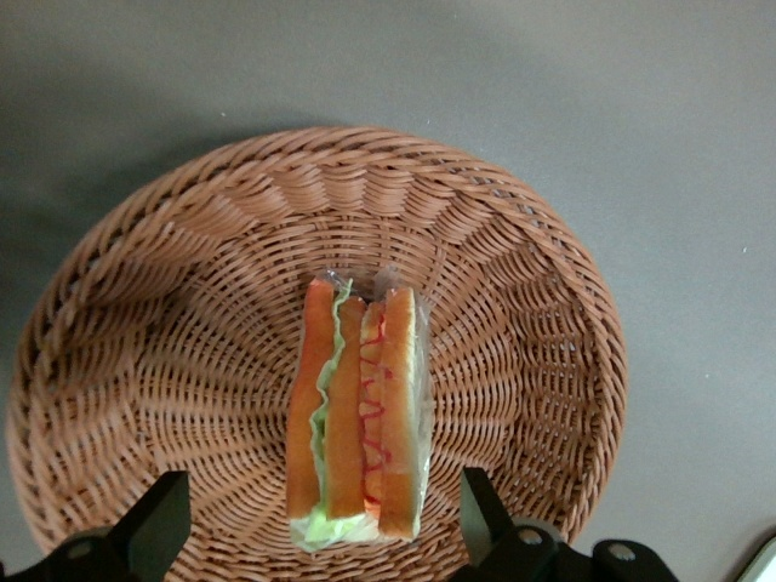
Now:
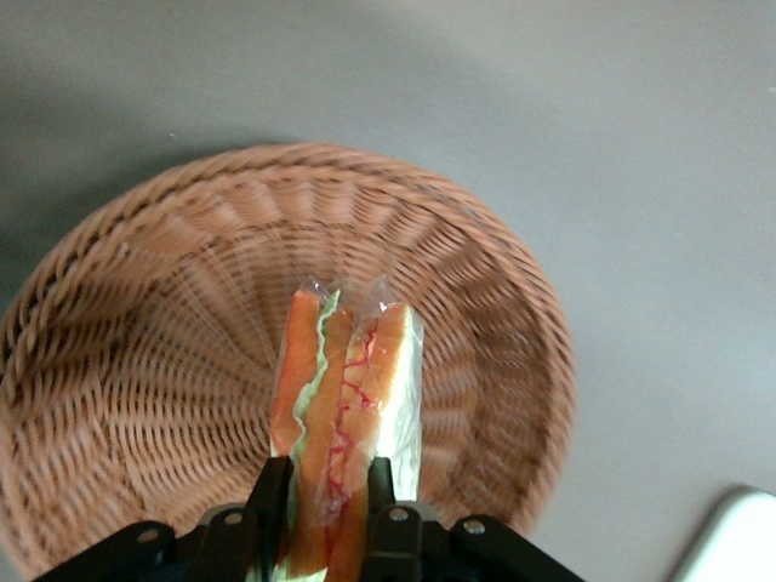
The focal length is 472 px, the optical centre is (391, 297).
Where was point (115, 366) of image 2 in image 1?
[150, 350]
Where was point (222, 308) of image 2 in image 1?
[262, 297]
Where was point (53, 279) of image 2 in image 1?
[97, 255]
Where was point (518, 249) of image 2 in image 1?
[577, 252]
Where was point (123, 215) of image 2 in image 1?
[171, 192]
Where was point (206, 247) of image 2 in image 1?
[250, 233]
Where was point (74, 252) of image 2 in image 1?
[119, 229]
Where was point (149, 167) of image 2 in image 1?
[197, 147]
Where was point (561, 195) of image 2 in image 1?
[621, 200]
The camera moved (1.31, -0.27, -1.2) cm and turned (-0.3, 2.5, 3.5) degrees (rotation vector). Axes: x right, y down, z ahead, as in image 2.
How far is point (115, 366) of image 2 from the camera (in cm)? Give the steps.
Same point in image 1: (150, 350)
Lens distortion: small
Without the rotation = (150, 350) rotated by (0.3, -2.5, -3.5) degrees = (127, 364)
Parallax in x = 127 - 115 = 12 px
Pixels from centre = 127 - 391 = -264 px
Depth = (focal length × move right - pixels from centre × move ahead) / parallax = (472 × 1.31 - (-264) × (-1.2)) / 12 = (618.32 - 316.8) / 12 = 301.52 / 12 = 25.1 cm
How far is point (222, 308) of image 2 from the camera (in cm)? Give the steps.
Same point in image 1: (262, 297)
Lens distortion: small
Without the rotation = (262, 297) rotated by (0.3, -2.5, -3.5) degrees = (240, 303)
Parallax in x = 240 - 222 = 18 px
Pixels from centre = 240 - 391 = -151 px
Depth = (focal length × move right - pixels from centre × move ahead) / parallax = (472 × 1.31 - (-151) × (-1.2)) / 18 = (618.32 - 181.2) / 18 = 437.12 / 18 = 24.3 cm
